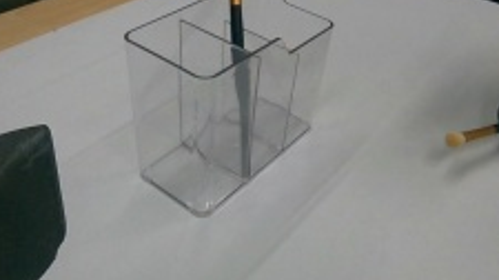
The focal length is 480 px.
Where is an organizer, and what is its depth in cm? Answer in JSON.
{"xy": [222, 96], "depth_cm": 24.5}
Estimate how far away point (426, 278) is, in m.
0.278
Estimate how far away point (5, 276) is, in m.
0.075
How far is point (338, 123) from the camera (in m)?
0.381
